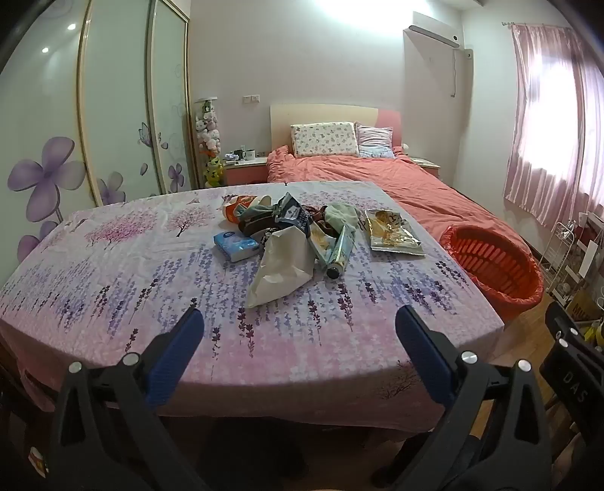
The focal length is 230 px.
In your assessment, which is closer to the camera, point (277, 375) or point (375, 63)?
point (277, 375)

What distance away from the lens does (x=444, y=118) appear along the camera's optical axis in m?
2.306

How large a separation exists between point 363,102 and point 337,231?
2.479m

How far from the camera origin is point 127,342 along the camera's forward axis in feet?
0.680

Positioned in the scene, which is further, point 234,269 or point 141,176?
point 141,176

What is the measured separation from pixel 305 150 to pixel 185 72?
1611mm

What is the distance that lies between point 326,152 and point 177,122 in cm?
150.5

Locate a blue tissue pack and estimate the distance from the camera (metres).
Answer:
(236, 246), 0.350 metres

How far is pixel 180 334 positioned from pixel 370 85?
111.53 inches

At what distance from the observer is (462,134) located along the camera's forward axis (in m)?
2.399

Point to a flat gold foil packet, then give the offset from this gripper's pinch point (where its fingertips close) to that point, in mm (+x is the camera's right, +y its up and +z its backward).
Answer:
(393, 234), offset (167, 56, -267)

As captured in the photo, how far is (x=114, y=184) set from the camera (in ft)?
3.236

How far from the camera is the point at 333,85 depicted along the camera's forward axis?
80.87 inches

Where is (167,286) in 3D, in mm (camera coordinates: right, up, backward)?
(-195, -59, -297)

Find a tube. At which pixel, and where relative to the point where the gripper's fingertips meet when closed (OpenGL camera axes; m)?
(340, 253), offset (0.057, 0.024, -0.200)

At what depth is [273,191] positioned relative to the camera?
61.3 centimetres

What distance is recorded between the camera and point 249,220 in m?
0.378

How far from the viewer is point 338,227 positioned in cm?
38.6

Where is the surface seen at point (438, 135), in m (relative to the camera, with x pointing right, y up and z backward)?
(1.835, 1.480, -2.433)

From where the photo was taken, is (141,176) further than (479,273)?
Yes
